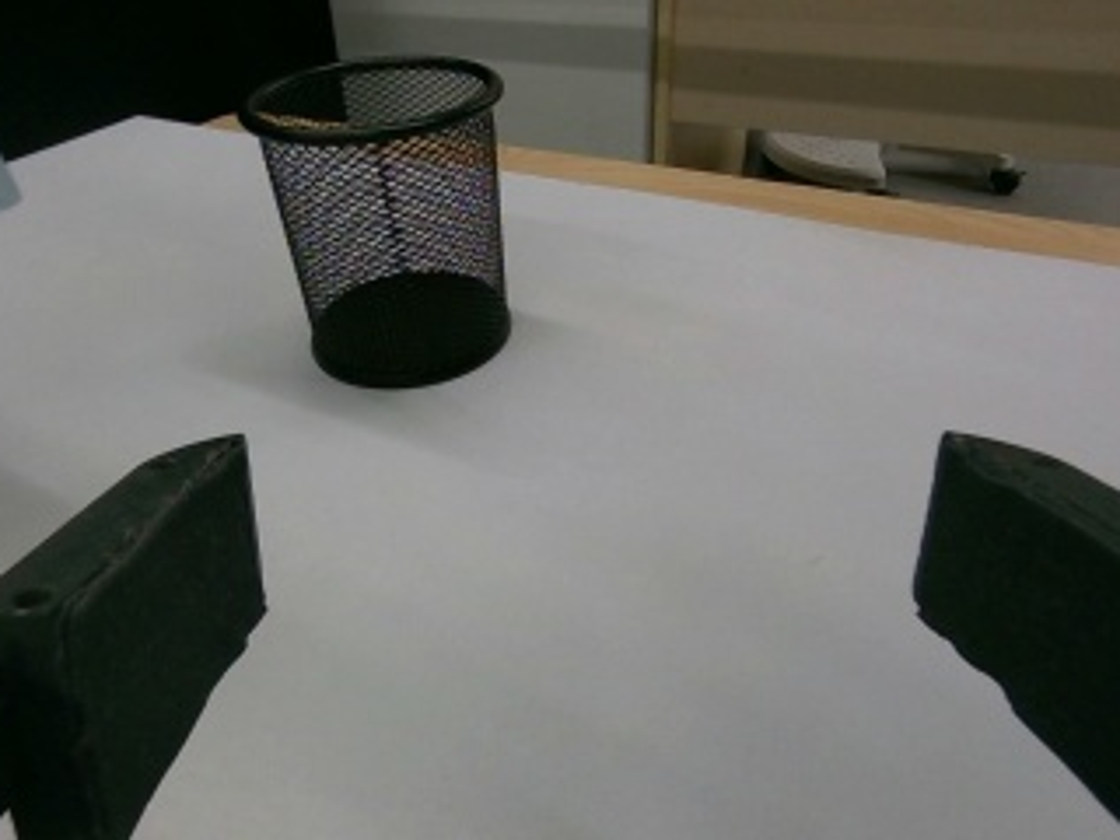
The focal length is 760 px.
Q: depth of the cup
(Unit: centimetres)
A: 22.9 cm.
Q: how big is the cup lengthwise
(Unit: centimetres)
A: 12.6 cm.
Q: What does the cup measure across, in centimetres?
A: 7.5 cm.
